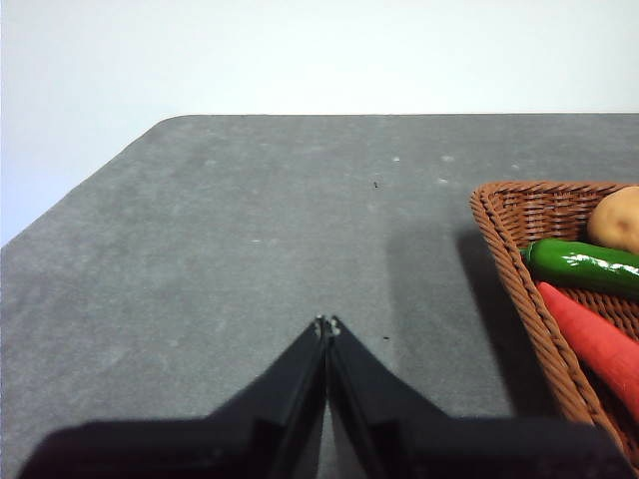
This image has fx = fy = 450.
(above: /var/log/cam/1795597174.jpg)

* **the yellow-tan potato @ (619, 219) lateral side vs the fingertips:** Right.
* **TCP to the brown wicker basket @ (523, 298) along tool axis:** 11.1 cm.
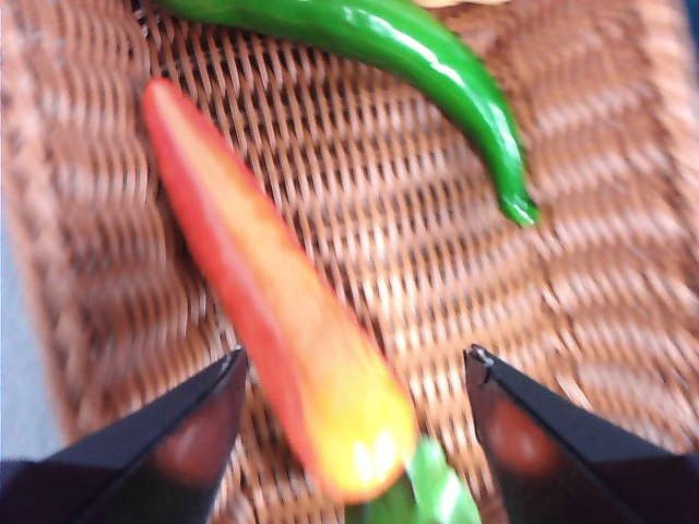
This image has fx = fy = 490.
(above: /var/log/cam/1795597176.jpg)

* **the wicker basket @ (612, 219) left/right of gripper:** Right.
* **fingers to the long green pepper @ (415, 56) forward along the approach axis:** 8.7 cm.
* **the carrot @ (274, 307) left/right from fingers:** 2.7 cm to the left.
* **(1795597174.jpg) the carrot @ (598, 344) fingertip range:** 19.1 cm.
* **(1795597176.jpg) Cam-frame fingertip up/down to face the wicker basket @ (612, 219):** Up.
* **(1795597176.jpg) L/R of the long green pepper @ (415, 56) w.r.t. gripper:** Right.
